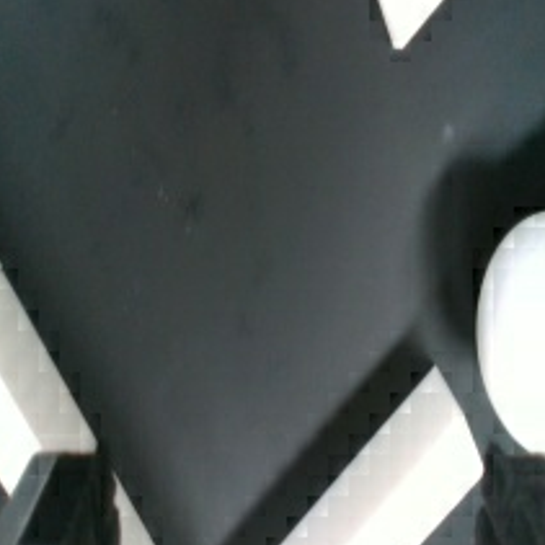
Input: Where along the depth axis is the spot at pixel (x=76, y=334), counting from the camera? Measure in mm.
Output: 199 mm.
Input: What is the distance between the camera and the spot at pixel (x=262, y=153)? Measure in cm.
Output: 18.9 cm.
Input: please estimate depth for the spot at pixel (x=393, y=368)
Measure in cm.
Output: 21.0 cm.
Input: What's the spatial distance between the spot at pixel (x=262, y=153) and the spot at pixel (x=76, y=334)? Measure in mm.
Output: 103 mm.
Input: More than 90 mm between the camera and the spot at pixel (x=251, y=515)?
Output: Yep.
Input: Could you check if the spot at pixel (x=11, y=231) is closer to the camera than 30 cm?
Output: Yep.
